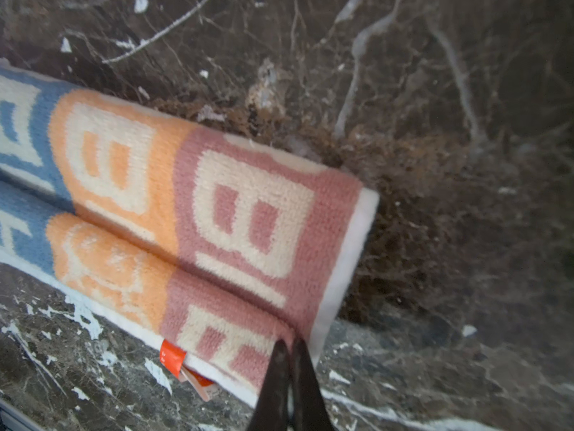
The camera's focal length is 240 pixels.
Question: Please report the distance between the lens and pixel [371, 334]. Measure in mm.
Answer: 105 millimeters

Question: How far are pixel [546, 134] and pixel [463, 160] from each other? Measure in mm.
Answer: 21 millimeters

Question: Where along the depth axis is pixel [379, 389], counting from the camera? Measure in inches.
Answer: 4.4 inches

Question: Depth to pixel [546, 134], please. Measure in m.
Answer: 0.071 meters

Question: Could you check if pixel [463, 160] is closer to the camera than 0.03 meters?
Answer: no

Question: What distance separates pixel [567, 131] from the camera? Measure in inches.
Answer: 2.7 inches

